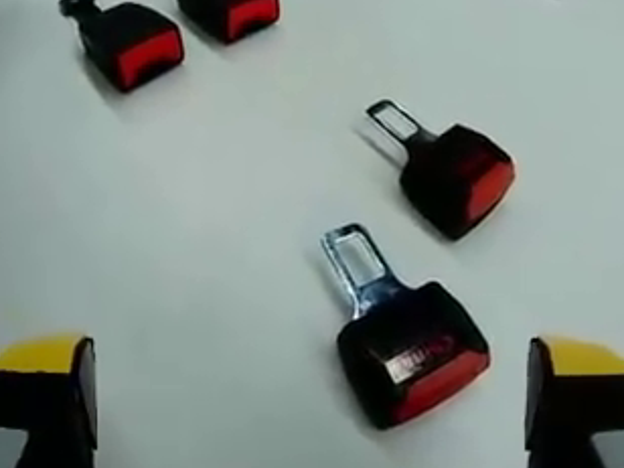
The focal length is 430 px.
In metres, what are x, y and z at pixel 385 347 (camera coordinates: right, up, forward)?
(0.028, -0.043, 0.156)

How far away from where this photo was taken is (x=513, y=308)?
19.5 centimetres

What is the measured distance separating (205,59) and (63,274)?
17.1 cm

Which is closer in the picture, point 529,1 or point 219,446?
point 219,446

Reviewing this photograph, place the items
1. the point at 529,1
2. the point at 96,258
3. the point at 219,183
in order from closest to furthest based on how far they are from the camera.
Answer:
the point at 96,258 < the point at 219,183 < the point at 529,1

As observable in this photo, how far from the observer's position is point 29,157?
206mm

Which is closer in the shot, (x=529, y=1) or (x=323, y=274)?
(x=323, y=274)

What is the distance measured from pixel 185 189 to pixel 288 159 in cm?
5.8

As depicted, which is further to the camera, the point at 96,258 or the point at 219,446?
the point at 96,258

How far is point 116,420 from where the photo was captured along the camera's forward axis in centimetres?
14.8

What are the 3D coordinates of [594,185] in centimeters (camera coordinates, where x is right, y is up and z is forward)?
(19.4, 2.5, 24.8)

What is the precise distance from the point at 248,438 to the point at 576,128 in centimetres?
30.2

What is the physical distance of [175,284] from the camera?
0.183 meters

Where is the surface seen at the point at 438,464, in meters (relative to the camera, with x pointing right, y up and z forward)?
(0.052, -0.097, 0.154)

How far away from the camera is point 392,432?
160 millimetres

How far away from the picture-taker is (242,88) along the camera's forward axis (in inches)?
10.00

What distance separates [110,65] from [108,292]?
14.3cm

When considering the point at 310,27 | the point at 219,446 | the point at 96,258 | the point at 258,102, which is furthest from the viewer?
the point at 310,27

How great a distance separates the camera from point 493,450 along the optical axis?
0.158 meters

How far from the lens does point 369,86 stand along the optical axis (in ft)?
0.886

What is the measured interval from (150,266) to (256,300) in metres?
0.050

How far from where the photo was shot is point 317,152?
9.17 inches

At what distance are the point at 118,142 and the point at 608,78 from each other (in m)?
0.434
